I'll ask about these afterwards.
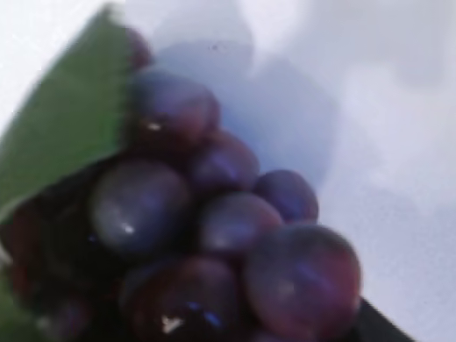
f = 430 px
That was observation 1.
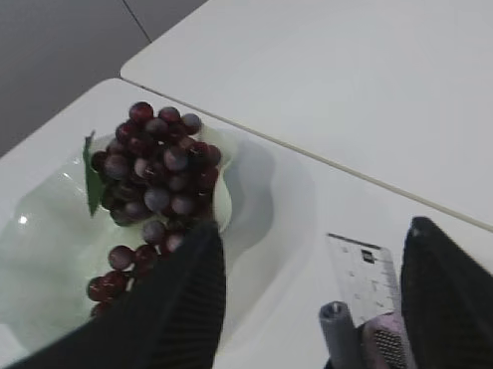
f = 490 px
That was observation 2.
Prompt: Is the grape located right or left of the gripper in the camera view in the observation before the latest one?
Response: Right.

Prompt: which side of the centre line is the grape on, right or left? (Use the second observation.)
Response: Left.

